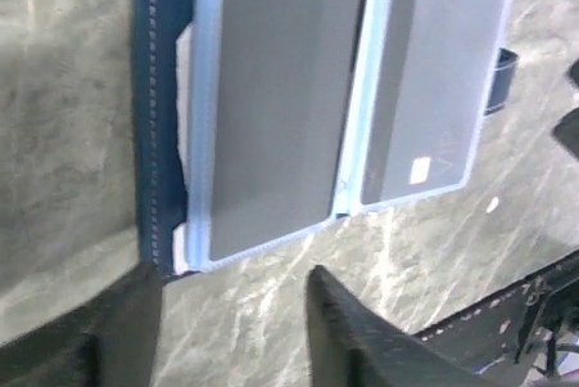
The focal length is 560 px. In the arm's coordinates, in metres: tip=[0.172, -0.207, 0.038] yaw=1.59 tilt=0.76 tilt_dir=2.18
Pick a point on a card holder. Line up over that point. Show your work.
Card holder: at (342, 85)
Where the gripper would land: (187, 234)
Error right in the picture ~ 0.058 m
Error up in the picture ~ 0.037 m
Picture right, in the arm's axes = (cos(yaw), sin(yaw)) = (cos(1.59), sin(1.59)) = (-0.019, 1.000)
Picture up, in the arm's axes = (-sin(yaw), cos(yaw)) = (-1.000, -0.019)
Move = error right * picture right + error up * picture up = 0.058 * (-0.019, 1.000) + 0.037 * (-1.000, -0.019) = (-0.038, 0.057) m
New position = tip + move = (0.172, -0.207) + (-0.038, 0.057) = (0.134, -0.150) m
Distance to move = sqrt((-0.038)**2 + 0.057**2) = 0.069 m
Lined up before moving (within 0.02 m)? 0.069 >= 0.02, so no
